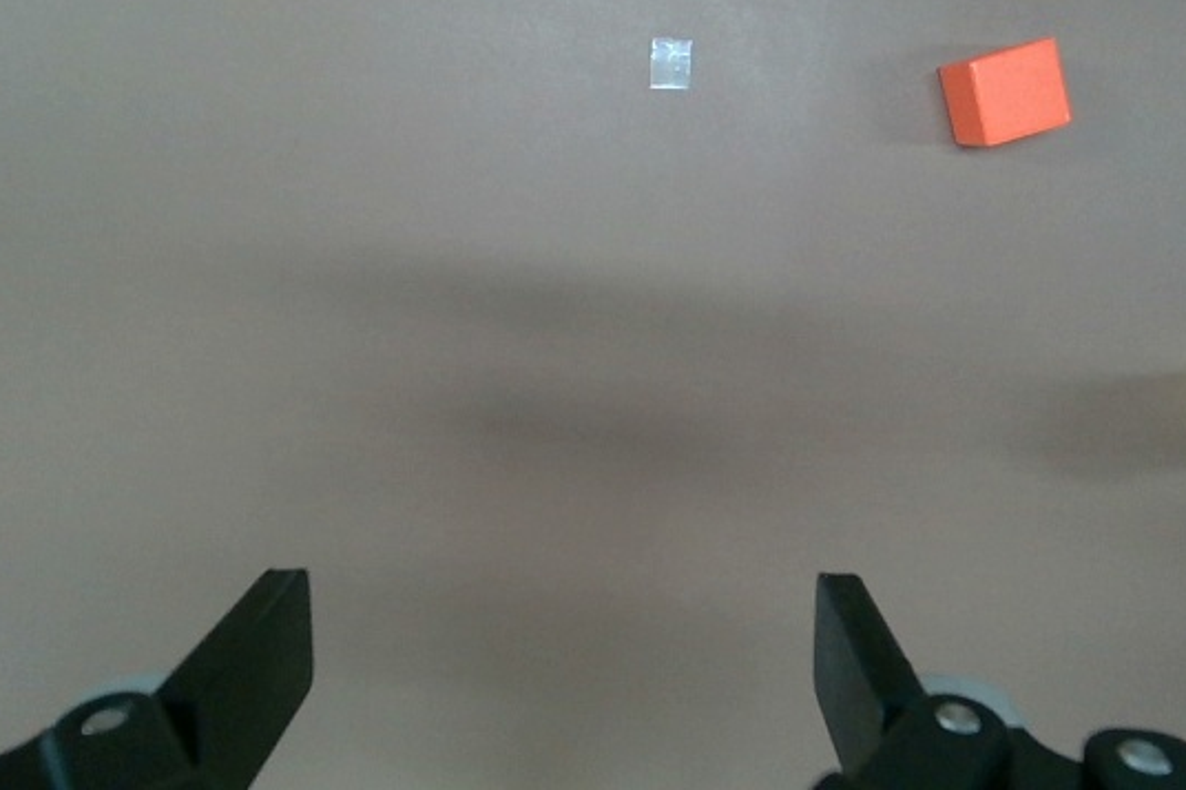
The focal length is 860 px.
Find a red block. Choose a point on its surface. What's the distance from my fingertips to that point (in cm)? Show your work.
Where the fingertips would meet: at (566, 592), depth ≈ 16.4 cm
Red block: at (1003, 94), depth ≈ 47.6 cm
Ahead = object depth - fingertip depth = 47.6 - 16.4 = 31.2 cm
Right of the fingertips ≈ 22.4 cm
Down from the fingertips ≈ -15.9 cm
Straight-line distance = √(ahead² + right² + down²) = √(31.2² + 22.4² + (-15.9)²) = 41.6 cm
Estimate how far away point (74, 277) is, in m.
0.543
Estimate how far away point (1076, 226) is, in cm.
53.4
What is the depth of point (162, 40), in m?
0.518
